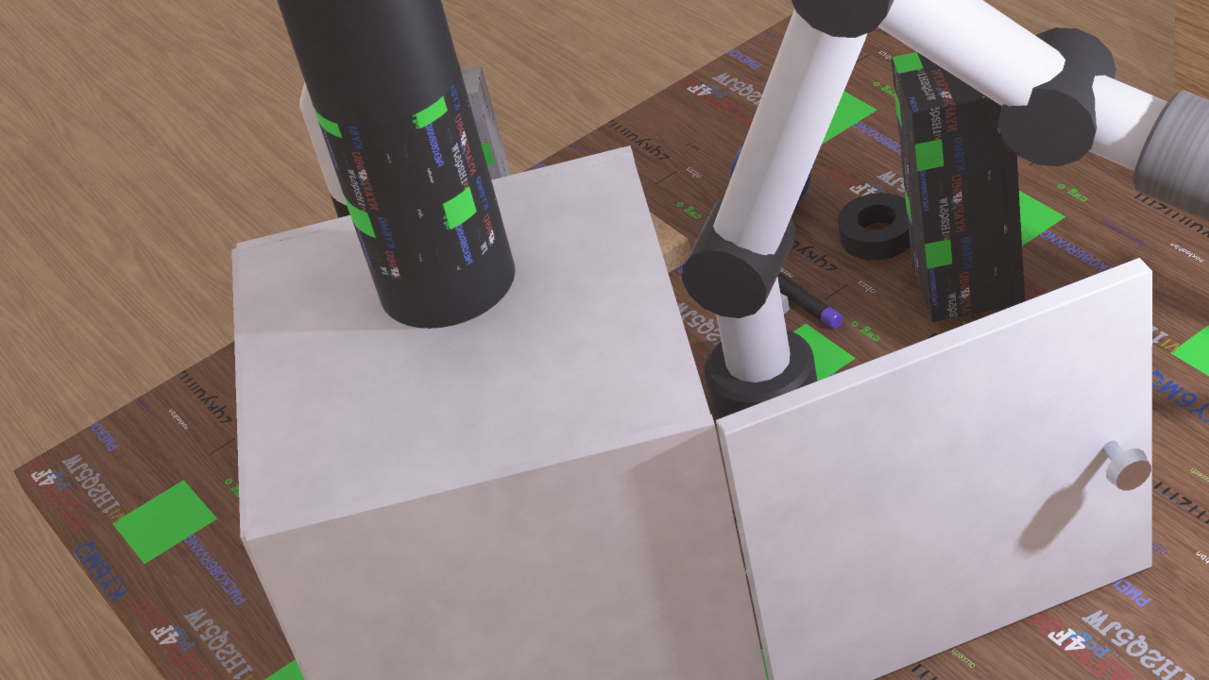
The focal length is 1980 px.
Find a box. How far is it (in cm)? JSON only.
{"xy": [958, 192], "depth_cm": 144.5}
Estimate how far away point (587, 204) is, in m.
1.28
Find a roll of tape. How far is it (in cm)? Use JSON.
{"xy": [875, 239], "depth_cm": 158.3}
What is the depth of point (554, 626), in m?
1.20
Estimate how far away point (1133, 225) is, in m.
1.57
